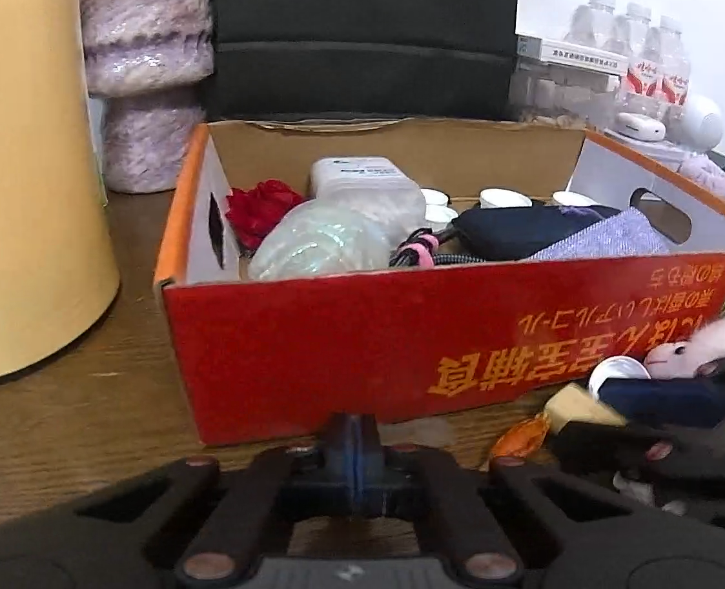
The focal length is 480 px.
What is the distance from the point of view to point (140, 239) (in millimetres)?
305

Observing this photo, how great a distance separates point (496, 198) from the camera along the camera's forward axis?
0.34m

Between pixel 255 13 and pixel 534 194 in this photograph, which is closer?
pixel 255 13

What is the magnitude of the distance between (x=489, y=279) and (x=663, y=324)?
0.366 ft

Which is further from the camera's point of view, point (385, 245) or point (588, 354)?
point (385, 245)

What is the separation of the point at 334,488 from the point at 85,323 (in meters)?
0.18

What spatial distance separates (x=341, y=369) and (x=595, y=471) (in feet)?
0.32

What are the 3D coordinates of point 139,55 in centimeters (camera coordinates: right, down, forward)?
(-17.1, -18.7, 31.0)

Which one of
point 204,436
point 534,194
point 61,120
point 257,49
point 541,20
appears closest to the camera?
point 204,436

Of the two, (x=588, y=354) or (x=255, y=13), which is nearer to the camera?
(x=588, y=354)

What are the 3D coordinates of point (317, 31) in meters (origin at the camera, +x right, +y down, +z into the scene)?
(-0.034, -0.212, 0.343)

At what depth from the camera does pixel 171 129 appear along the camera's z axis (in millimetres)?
365

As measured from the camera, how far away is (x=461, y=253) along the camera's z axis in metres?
0.28

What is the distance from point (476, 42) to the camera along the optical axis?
36.1 cm

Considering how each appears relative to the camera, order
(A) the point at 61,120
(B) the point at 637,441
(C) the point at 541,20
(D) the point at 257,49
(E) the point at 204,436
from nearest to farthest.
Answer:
(B) the point at 637,441, (E) the point at 204,436, (A) the point at 61,120, (D) the point at 257,49, (C) the point at 541,20

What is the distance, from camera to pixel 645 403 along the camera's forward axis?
0.507 ft

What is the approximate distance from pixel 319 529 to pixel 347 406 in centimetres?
4.4

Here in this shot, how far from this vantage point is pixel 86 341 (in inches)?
8.28

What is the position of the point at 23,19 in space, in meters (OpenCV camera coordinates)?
(-0.138, -0.115, 0.135)

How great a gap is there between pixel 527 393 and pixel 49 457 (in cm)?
19.7

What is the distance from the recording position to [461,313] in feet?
0.49

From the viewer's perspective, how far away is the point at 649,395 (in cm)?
15.3

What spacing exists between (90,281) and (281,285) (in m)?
0.14
